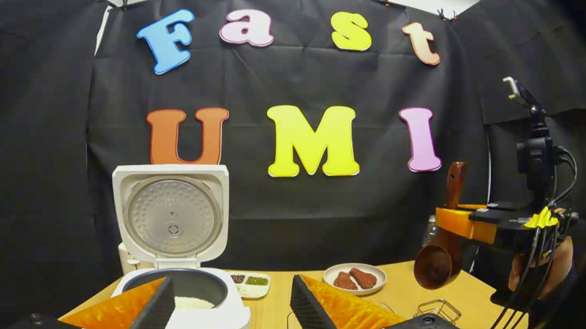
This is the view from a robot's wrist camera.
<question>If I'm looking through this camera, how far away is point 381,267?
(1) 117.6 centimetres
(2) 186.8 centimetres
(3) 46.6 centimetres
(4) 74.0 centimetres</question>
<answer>(4) 74.0 centimetres</answer>
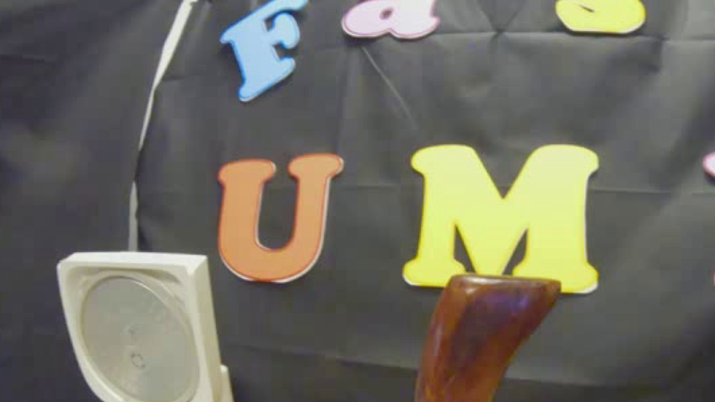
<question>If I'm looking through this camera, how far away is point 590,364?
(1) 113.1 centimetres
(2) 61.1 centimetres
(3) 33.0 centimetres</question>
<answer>(2) 61.1 centimetres</answer>
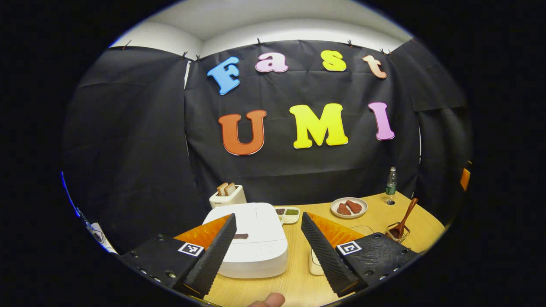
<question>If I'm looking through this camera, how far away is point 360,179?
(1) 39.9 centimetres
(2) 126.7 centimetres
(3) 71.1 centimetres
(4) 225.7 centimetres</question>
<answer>(3) 71.1 centimetres</answer>
